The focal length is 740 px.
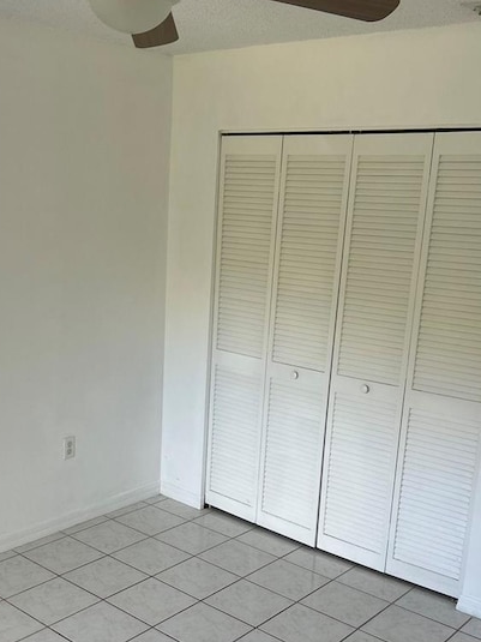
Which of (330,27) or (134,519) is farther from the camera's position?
(134,519)

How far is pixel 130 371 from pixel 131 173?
0.97m

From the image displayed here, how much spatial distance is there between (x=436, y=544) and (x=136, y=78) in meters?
2.50

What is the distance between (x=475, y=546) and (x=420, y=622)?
374 millimetres

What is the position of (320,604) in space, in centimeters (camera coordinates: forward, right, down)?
(299, 33, 117)

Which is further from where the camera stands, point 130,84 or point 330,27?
point 130,84

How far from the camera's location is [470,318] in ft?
9.71

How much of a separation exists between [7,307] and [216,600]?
151 cm

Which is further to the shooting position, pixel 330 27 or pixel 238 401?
pixel 238 401

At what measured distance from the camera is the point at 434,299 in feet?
9.96

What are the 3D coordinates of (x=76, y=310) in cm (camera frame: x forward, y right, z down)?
(344, -77, -5)

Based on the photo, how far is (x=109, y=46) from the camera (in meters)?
3.44

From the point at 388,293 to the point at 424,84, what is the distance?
0.81 metres

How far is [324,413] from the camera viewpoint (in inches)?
132

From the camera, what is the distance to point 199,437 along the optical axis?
383 centimetres

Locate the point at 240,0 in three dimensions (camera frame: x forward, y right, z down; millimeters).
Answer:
(2626, -5, -1070)

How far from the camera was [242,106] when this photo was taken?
3534mm

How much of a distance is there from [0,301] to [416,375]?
1.76 metres

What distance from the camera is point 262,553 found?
134 inches

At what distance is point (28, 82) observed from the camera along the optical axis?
3113mm

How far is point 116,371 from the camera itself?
3698 mm
